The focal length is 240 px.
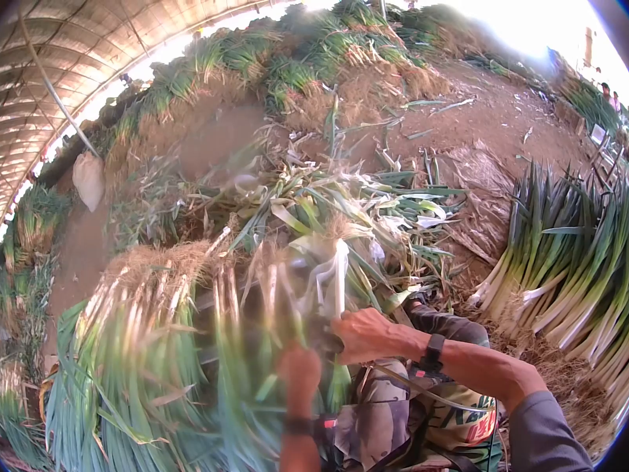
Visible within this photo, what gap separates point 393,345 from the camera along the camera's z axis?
1.049ft

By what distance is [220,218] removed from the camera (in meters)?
1.168

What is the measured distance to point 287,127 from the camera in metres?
1.475

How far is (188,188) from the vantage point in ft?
4.245

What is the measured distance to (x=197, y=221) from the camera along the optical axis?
46.03 inches

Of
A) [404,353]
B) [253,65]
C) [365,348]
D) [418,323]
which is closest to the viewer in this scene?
[404,353]

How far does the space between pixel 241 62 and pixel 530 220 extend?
7.678 ft

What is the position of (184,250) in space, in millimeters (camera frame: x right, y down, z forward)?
(-394, 41, 658)

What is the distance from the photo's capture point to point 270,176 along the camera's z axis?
1.171 meters

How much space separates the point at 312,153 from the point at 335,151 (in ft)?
0.445

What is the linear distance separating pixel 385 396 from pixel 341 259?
348 mm

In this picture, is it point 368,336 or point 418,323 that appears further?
point 418,323

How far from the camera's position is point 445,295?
2.524 feet

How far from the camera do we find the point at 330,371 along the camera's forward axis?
45.7 cm

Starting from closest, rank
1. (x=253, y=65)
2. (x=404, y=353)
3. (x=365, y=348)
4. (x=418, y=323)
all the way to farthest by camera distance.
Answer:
(x=404, y=353) → (x=365, y=348) → (x=418, y=323) → (x=253, y=65)

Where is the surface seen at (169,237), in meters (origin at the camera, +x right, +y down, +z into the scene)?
(-0.796, 0.001, 1.165)

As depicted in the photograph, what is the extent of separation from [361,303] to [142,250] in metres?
0.666

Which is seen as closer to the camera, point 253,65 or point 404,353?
point 404,353

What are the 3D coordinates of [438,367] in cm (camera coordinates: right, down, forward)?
(18.7, 19.3, 28.8)

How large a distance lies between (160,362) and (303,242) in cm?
51.8

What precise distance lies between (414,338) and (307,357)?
21.4 cm

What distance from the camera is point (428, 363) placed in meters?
0.293
